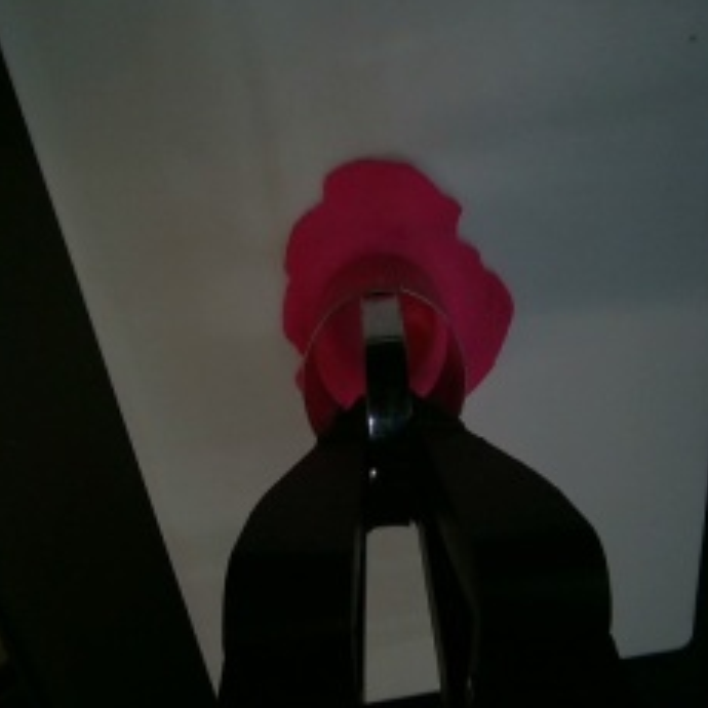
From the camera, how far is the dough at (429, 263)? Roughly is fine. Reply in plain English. That's 21 centimeters.
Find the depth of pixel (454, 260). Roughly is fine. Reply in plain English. Around 21 centimeters.
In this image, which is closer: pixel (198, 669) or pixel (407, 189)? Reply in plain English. Pixel (407, 189) is closer.
